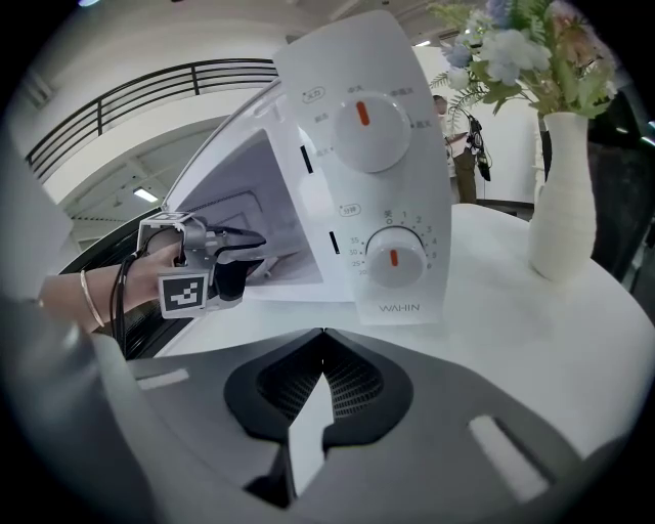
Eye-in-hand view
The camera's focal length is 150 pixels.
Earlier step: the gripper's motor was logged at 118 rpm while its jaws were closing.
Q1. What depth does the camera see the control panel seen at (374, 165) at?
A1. The camera is 6.4 centimetres from the control panel seen at (374, 165).

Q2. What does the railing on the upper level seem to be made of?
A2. It seems to be made of dark metal.

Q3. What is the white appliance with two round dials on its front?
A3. A microwave oven.

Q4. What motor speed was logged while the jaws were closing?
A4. The logged motor speed was 118 rpm.

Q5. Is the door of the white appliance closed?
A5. No, the appliance is standing open.

